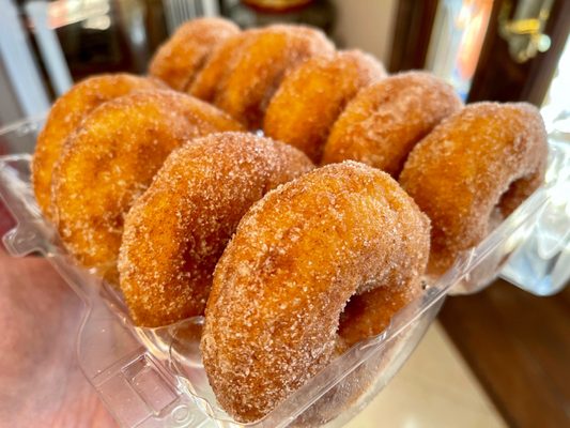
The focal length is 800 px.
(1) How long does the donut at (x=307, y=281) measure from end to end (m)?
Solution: The actual length of the donut at (x=307, y=281) is close to 0.078 m.
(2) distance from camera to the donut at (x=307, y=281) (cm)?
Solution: From the viewpoint of this photo, the donut at (x=307, y=281) is 22.0 cm away.
